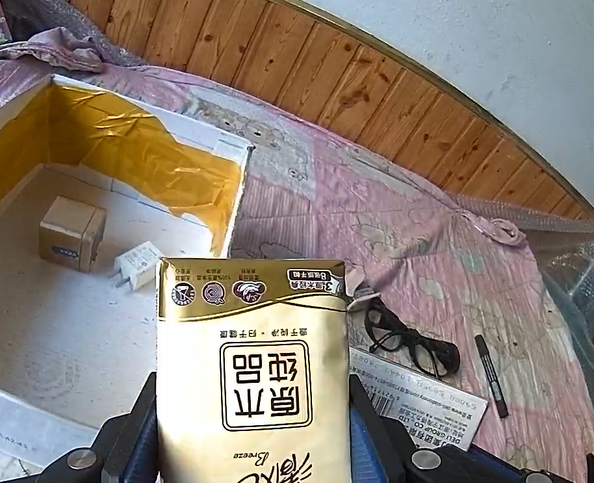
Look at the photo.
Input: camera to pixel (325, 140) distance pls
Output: 781mm.
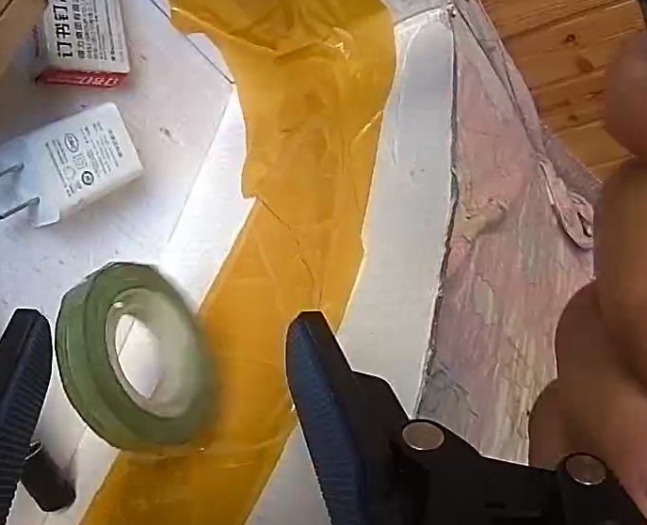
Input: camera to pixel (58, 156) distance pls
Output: 171mm.
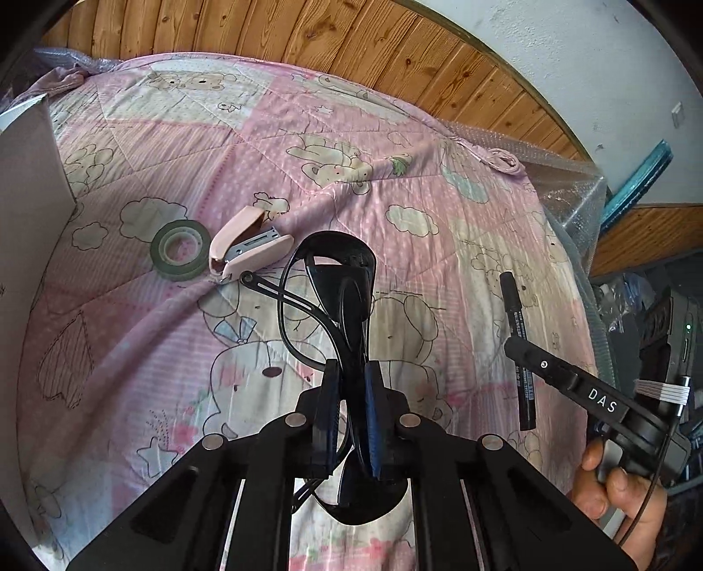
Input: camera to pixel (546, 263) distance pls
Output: 422mm.
